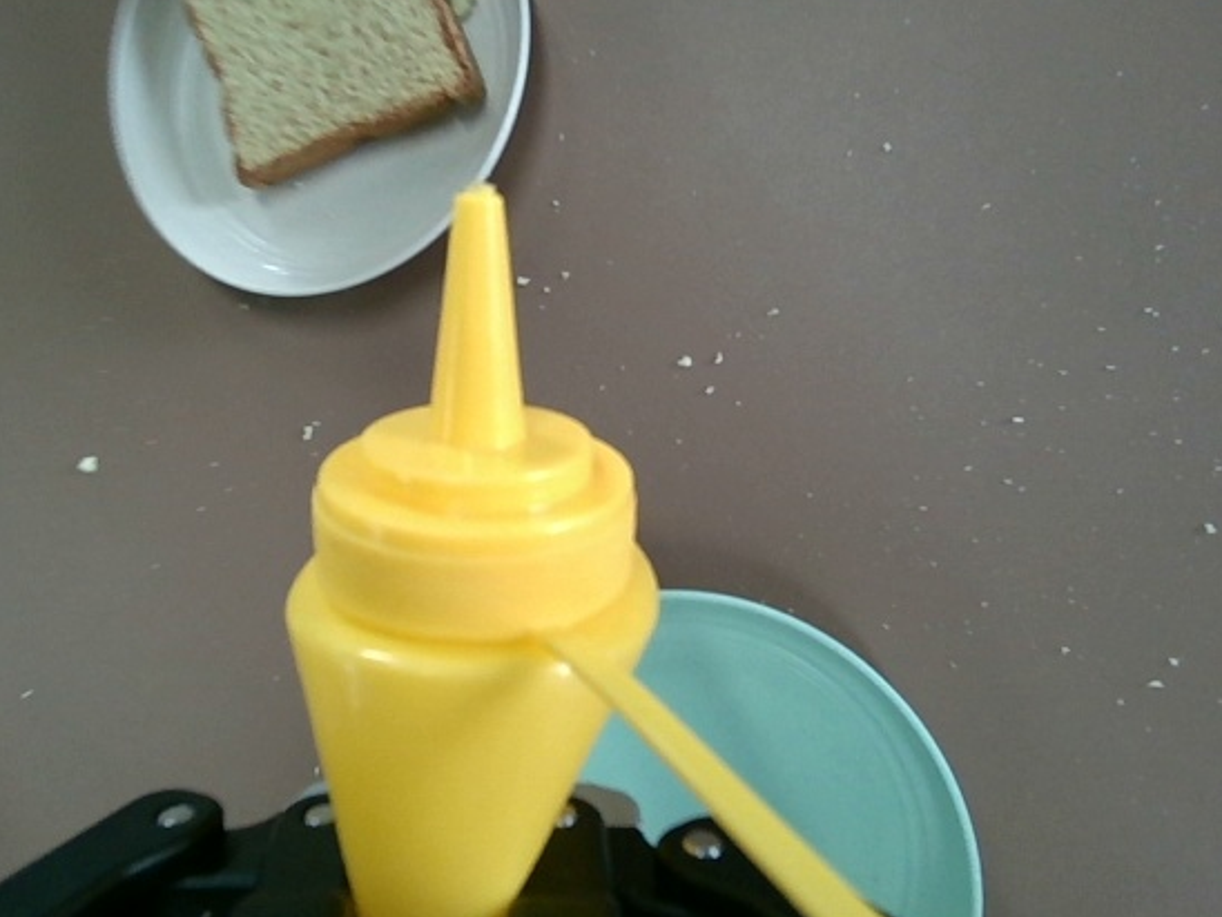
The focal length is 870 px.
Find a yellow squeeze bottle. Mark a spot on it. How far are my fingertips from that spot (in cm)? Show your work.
Where the fingertips would meet: at (502, 753), depth ≈ 16.4 cm
Yellow squeeze bottle: at (476, 523), depth ≈ 8.6 cm
Ahead = object depth - fingertip depth = 8.6 - 16.4 = -7.8 cm
Right of the fingertips ≈ 0.3 cm
Down from the fingertips ≈ -5.1 cm
Straight-line distance = √(ahead² + right² + down²) = √((-7.8)² + 0.3² + (-5.1)²) = 9.3 cm
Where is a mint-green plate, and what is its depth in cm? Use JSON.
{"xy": [803, 719], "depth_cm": 31.6}
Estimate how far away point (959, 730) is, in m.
0.31
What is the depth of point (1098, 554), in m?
0.30
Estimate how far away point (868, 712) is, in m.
0.30
